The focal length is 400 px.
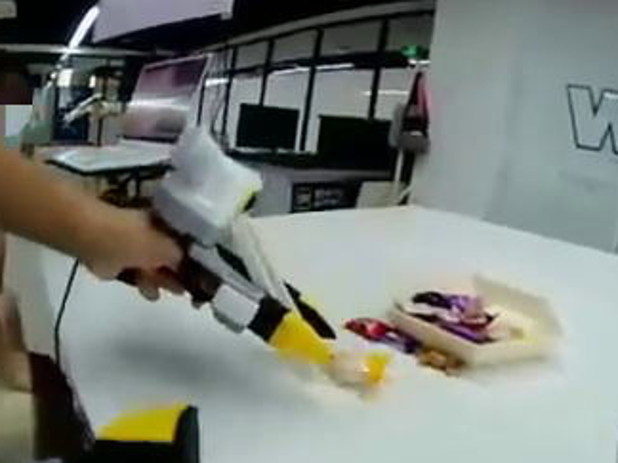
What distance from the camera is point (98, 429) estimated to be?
0.230 metres

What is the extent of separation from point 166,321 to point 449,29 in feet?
9.241

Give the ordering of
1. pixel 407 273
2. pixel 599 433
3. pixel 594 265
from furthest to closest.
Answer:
pixel 594 265
pixel 407 273
pixel 599 433

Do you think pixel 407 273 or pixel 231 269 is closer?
pixel 231 269

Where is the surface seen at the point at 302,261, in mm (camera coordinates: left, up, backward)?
(11, -48, -638)

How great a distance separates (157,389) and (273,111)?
279.6cm

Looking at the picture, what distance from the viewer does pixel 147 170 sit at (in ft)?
2.495

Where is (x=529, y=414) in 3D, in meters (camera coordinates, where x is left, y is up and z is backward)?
(-0.174, -0.155, -0.270)

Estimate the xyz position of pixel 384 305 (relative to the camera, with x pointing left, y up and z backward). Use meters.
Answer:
(-0.094, -0.094, -0.495)

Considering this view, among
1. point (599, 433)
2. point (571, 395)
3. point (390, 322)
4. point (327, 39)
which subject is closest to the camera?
point (599, 433)

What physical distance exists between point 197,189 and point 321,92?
14.156ft

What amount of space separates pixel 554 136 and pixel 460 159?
26.37 inches

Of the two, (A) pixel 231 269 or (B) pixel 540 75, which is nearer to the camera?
(A) pixel 231 269

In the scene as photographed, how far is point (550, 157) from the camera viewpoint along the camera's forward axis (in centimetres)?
227.4

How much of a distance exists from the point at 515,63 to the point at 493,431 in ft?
8.575

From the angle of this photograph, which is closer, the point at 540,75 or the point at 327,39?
the point at 540,75

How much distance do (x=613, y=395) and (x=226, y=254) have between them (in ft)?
1.230

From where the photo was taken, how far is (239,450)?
0.772 ft

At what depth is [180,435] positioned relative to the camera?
95 mm

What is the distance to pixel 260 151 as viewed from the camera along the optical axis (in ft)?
9.468

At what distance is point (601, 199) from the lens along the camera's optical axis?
2.062 metres

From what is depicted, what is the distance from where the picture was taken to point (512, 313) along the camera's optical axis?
1.507 ft

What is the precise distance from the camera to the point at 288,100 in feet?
15.449
